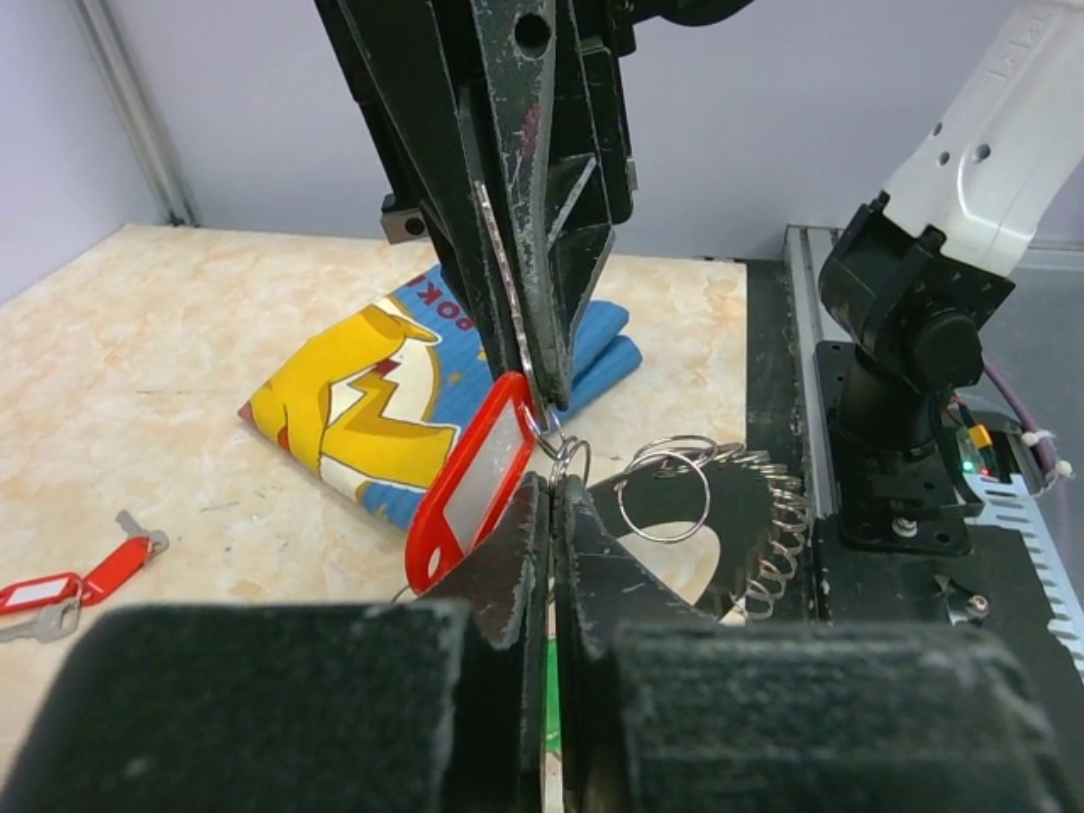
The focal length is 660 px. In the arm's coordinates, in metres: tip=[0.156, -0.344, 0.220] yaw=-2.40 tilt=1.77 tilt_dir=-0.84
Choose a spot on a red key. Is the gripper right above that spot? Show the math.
Red key: pixel (129, 558)
Where the gripper would land: (554, 492)
Error right in the picture ≈ -0.269 m
Error up in the picture ≈ 0.140 m, after correcting for the viewing angle (in raw pixels, the point is below the landing spot)
Picture right, in the arm's axes = (cos(yaw), sin(yaw)) = (cos(-2.40), sin(-2.40)) = (-0.737, -0.675)
Picture up, in the arm's axes = (-sin(yaw), cos(yaw)) = (0.675, -0.737)
Move = error right * picture right + error up * picture up = -0.269 * (-0.737, -0.675) + 0.140 * (0.675, -0.737) = (0.293, 0.078) m
Target = tip + move = (0.156, -0.344) + (0.293, 0.078) = (0.449, -0.266) m
Length of the move = sqrt(0.293^2 + 0.078^2) = 0.303 m
Lined up (within 0.02 m)? 0.303 >= 0.02, so no
